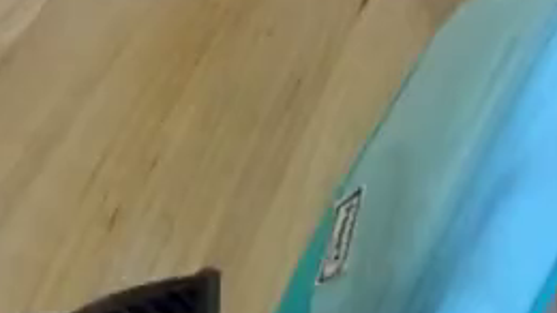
- depth from camera for the spot at <24, 172>
Report lengths in inches. Round it. Say it as you would aloud.
- twelve inches
- does the bag at <485, 217> exceed 20 inches in distance from the camera
True or false?
- false
- Is the spot at <414, 161> at a shallower depth than the spot at <13, 103>? True or false?
- true
